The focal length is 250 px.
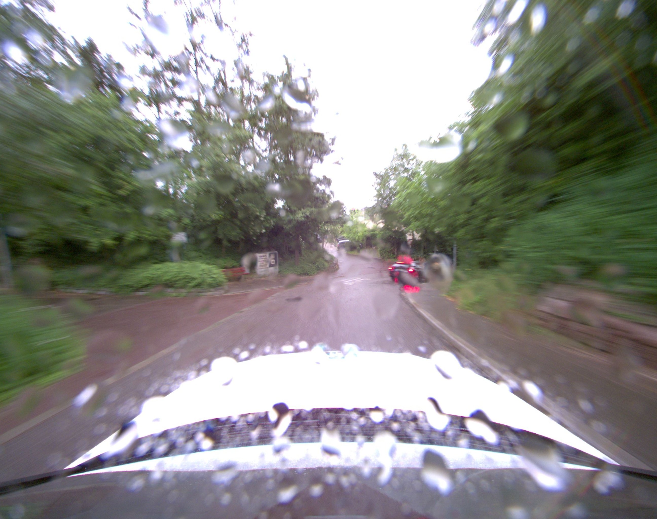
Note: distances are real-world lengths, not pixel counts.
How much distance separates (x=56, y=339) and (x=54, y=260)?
12305mm

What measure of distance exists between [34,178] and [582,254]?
9717mm

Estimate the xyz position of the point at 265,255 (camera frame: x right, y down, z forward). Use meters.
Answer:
(-4.33, -0.19, 15.70)

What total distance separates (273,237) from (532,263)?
18.8 meters

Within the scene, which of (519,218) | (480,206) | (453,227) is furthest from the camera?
(453,227)

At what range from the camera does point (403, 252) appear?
101 ft

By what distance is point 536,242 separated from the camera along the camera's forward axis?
442 centimetres

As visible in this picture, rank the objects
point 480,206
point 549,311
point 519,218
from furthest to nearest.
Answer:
point 480,206
point 519,218
point 549,311

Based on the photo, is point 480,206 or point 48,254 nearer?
point 480,206

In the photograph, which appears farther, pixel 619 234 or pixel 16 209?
pixel 16 209

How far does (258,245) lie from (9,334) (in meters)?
13.2

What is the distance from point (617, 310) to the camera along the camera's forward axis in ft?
10.6

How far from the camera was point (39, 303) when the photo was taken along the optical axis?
10.2 ft

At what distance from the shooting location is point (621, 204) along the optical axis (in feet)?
10.6

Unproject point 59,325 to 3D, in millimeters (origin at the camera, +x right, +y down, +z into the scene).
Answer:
(-4071, 985, 3654)

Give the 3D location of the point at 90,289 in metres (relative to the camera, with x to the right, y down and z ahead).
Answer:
(-10.88, 1.39, 11.05)

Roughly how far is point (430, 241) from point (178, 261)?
2596cm

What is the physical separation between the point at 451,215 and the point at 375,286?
21.5ft

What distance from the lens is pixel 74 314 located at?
3866 millimetres

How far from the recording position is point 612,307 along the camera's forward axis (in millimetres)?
3289

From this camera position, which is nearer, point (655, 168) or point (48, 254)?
point (655, 168)

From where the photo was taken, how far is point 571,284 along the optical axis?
3857 mm

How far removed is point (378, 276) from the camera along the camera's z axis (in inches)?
773
